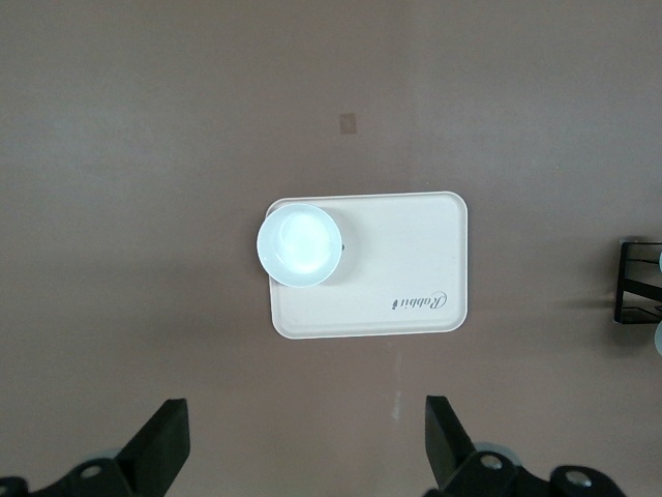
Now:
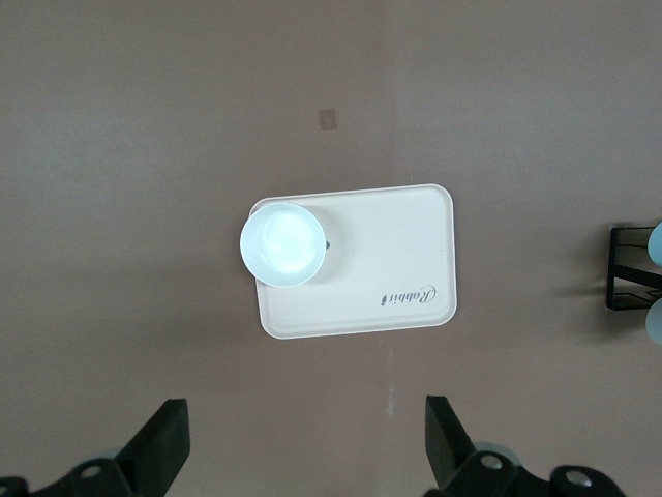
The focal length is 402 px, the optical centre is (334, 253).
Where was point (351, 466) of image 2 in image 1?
[354, 468]
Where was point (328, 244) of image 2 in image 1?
[343, 247]
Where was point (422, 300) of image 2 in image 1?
[433, 306]
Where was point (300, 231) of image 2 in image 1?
[316, 232]
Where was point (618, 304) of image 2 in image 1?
[626, 318]
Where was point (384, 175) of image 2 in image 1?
[401, 181]
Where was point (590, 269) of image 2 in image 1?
[599, 282]
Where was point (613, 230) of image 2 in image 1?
[624, 244]
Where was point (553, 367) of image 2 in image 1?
[560, 377]
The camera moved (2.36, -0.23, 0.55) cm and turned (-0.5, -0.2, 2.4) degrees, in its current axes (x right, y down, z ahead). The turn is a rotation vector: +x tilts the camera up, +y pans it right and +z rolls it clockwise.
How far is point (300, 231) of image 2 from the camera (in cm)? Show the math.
Same point in image 1: (316, 232)
Lens distortion: small
With the camera's turn undone = (316, 232) rotated by (0.5, 0.2, -2.4) degrees = (316, 229)
Parallax in x = 316 − 300 = 16 px
Pixels from centre = 316 − 334 = -18 px
Depth = (focal length × move right − pixels from centre × move ahead) ÷ parallax = (402 × 2.36 − (-18) × 0.55) ÷ 16 = (948.72 − (-9.9)) ÷ 16 = 958.62 ÷ 16 = 59.9 cm
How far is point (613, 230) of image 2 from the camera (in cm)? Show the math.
Same point in image 1: (624, 244)
Lens distortion: small
With the camera's turn undone = (624, 244) rotated by (0.5, 0.2, -2.4) degrees = (626, 228)
Parallax in x = 626 − 613 = 13 px
Pixels from centre = 626 − 334 = 292 px
Depth = (focal length × move right − pixels from centre × move ahead) ÷ parallax = (402 × 2.36 − 292 × 0.55) ÷ 13 = (948.72 − 160.6) ÷ 13 = 788.12 ÷ 13 = 60.6 cm
